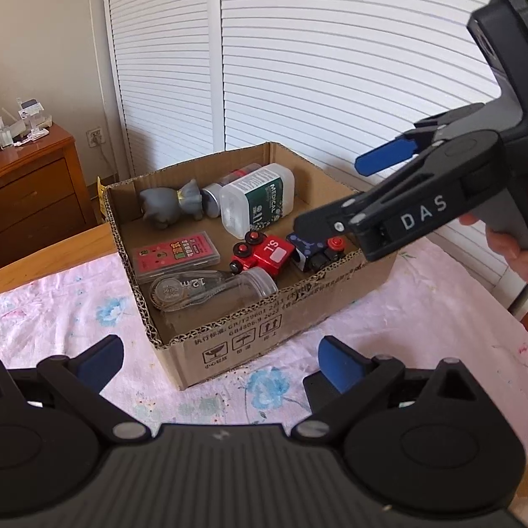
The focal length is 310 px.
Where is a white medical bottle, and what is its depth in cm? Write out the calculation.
Pixel: (260, 198)
Edge pixels: (221, 217), (294, 182)
Size in pixels = sqrt((294 - 221)^2 + (217 - 182)^2) = 81 px
True size ≈ 9.5 cm
Depth = focal length * true size / size in pixels = 310 * 9.5 / 81 = 36.4 cm
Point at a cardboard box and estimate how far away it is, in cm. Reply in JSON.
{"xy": [193, 356], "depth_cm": 21.5}
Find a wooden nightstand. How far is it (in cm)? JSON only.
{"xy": [30, 201], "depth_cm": 91.8}
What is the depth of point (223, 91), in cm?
71.7
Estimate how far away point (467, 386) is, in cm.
6.4
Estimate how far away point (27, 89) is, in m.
0.972
